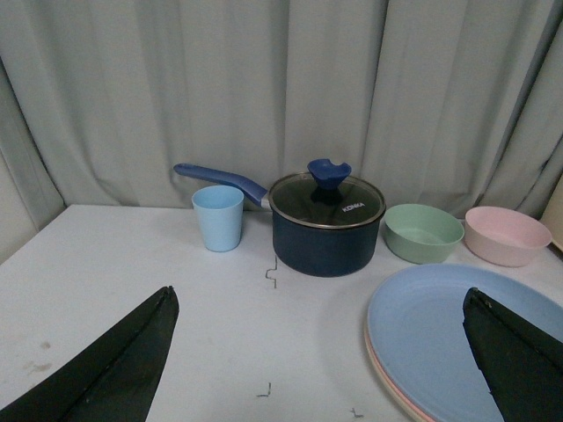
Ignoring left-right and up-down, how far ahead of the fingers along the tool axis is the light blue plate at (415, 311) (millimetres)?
236 millimetres

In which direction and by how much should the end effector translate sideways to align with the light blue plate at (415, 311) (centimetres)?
15.7 centimetres to the right

